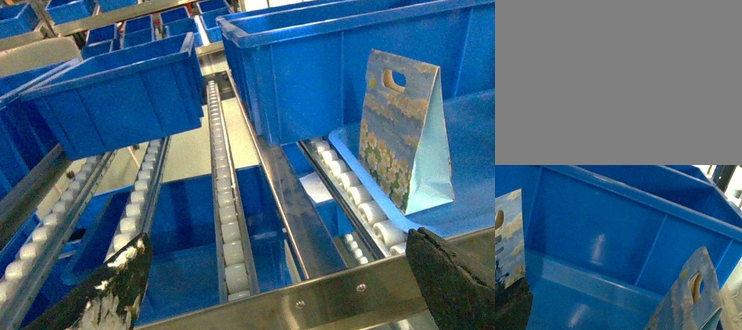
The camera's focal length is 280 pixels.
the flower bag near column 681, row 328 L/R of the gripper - right
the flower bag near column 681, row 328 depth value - 9.6 inches
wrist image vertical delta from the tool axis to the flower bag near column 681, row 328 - down 5.1 inches
